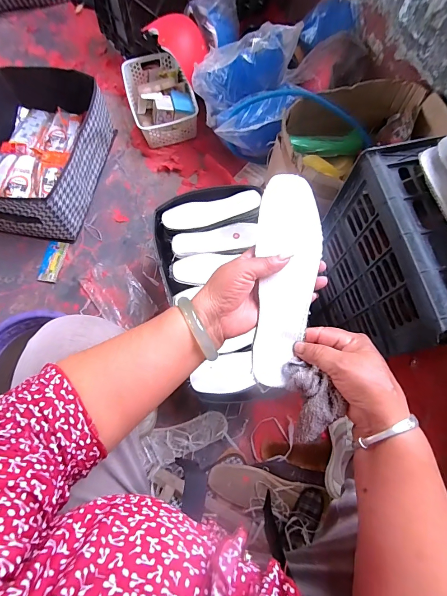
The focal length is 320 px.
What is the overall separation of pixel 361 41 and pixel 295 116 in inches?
16.76

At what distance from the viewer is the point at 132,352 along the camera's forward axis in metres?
0.301

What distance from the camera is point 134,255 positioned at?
89.4 centimetres

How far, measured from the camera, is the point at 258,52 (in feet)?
2.469

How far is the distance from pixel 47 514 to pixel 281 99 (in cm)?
95.9

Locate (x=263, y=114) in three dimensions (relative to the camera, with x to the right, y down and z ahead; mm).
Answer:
(105, -489, 843)

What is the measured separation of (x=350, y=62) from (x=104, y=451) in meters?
1.172

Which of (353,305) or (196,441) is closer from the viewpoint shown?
(353,305)

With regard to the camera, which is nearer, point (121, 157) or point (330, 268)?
point (330, 268)

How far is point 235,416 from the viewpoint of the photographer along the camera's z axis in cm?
77.2

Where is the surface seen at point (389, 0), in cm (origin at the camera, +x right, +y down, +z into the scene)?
(42.4, -76.0, 81.0)

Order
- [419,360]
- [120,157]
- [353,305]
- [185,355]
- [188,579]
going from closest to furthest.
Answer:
[188,579] < [185,355] < [353,305] < [419,360] < [120,157]

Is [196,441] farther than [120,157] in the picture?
No

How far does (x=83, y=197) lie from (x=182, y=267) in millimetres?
407

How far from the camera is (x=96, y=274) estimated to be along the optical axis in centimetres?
86.6

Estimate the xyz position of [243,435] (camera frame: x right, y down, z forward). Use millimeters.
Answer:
(48, 328, 754)

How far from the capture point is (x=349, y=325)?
624mm

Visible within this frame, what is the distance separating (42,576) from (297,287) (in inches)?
11.83

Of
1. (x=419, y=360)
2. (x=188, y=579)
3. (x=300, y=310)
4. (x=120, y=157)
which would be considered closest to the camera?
(x=188, y=579)

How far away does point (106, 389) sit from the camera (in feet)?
0.937

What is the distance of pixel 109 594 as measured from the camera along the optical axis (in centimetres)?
18.1

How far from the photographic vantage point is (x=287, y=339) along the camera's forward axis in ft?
1.139

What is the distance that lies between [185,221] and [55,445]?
57.9cm
